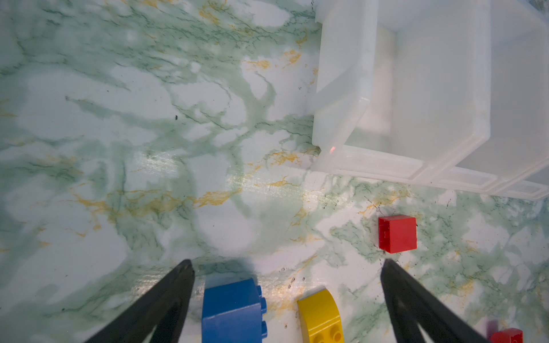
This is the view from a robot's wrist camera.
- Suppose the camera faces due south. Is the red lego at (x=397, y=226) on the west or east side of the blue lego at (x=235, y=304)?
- west
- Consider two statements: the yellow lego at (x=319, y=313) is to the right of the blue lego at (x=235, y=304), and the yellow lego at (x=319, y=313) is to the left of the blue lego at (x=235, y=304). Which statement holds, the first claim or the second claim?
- the first claim
